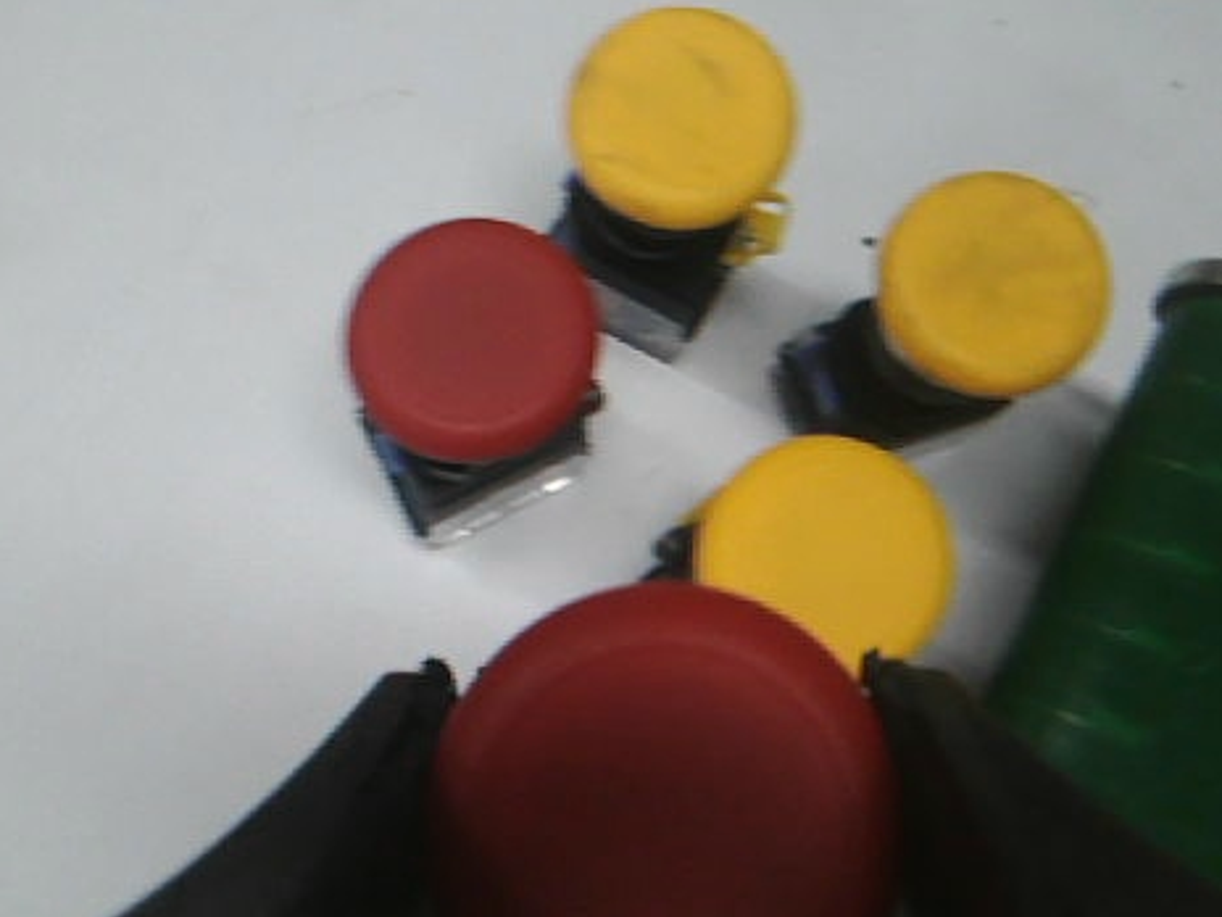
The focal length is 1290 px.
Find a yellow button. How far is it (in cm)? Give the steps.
Location: (683, 104)
Edge pixels: (570, 119), (794, 119)
Size in pixels = 794 − 570 = 224 px
Real size ≈ 3.6 cm
Distance = focal length × real size / size in pixels = 1290 × 3.6 / 224 = 20.7 cm
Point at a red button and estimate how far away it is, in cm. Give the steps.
Location: (664, 783)
Edge pixels: (435, 833), (894, 833)
Size in pixels = 894 − 435 = 459 px
Real size ≈ 3.7 cm
Distance = focal length × real size / size in pixels = 1290 × 3.7 / 459 = 10.4 cm
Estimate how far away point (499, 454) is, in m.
0.191
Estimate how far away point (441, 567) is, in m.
0.257
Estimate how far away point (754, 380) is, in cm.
27.5
